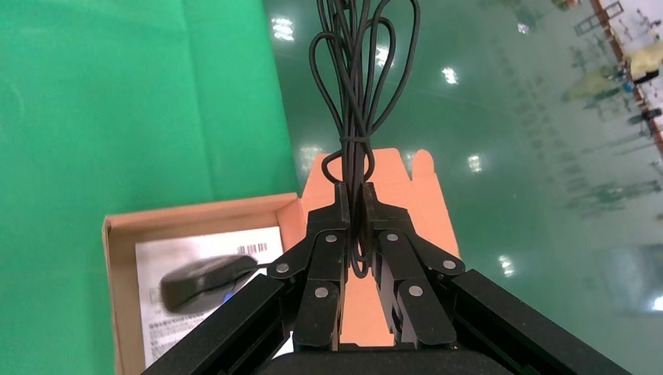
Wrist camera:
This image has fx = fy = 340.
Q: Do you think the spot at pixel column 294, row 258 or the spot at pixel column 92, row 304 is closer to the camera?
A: the spot at pixel column 294, row 258
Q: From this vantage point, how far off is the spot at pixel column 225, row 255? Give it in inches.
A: 13.1 inches
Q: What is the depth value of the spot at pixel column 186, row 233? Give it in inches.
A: 12.7 inches
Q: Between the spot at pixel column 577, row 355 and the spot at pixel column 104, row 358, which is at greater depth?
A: the spot at pixel column 104, row 358
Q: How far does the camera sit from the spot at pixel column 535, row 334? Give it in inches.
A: 3.0 inches
